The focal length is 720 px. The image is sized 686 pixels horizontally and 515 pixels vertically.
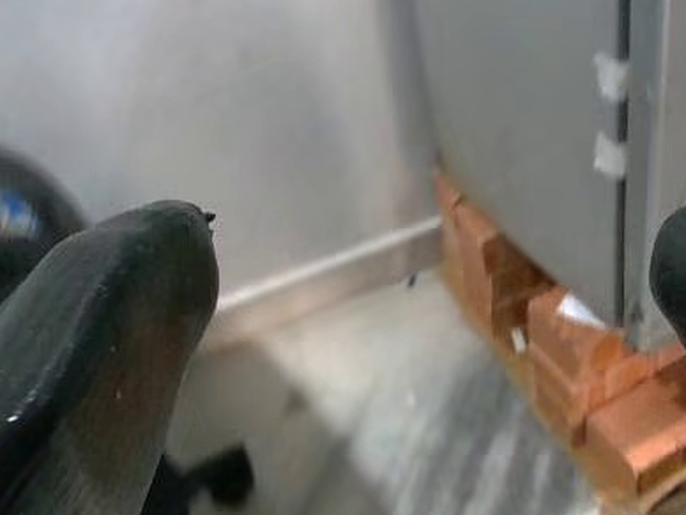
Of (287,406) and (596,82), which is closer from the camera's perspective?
(596,82)

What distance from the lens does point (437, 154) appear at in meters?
1.05

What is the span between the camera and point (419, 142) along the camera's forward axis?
3.380 feet

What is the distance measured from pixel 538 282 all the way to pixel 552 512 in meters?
0.28

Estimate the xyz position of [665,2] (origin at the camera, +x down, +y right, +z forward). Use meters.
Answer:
(-0.170, 0.215, 0.452)

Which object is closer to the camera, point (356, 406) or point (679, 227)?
point (679, 227)

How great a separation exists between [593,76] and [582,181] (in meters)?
0.12

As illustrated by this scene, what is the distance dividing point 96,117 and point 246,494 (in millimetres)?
499

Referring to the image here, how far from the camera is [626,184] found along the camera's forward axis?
0.57m

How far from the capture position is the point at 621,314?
684 millimetres

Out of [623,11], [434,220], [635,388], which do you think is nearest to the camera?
[623,11]

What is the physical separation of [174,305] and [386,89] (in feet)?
2.99

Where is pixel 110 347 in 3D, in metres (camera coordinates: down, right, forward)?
(0.008, -0.022, 0.070)

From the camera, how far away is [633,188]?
0.57m

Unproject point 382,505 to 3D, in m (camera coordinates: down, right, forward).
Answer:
(0.292, 0.049, 0.873)

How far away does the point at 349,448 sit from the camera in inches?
36.74

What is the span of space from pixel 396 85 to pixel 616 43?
0.49 metres

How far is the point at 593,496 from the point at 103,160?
0.71m

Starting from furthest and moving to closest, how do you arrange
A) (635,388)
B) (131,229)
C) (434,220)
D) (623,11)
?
(434,220), (635,388), (623,11), (131,229)

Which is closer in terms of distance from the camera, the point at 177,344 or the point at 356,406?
the point at 177,344

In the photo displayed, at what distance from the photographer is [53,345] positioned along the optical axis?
6.6cm

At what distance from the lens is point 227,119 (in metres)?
0.93

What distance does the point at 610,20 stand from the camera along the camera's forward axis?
0.50 metres
